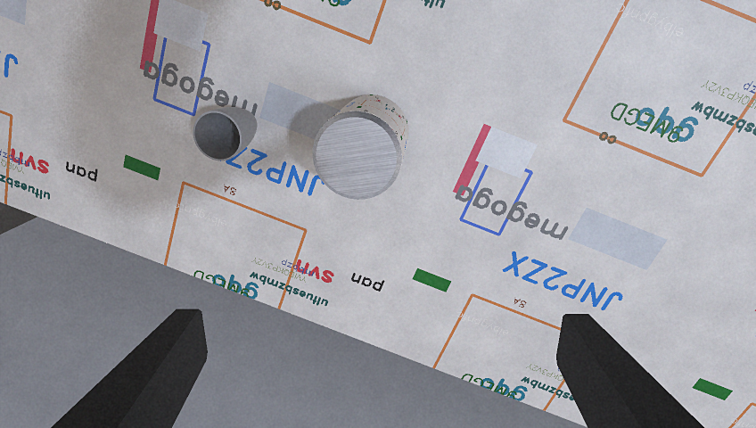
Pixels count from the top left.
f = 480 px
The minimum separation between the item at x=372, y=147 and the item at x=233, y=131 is 0.076 meters.
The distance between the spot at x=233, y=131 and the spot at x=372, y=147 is 0.194 meters.
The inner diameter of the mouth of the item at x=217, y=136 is 0.043 meters.
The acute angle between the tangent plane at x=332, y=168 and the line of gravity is 90°.
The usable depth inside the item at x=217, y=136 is 0.063 meters.
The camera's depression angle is 68°.
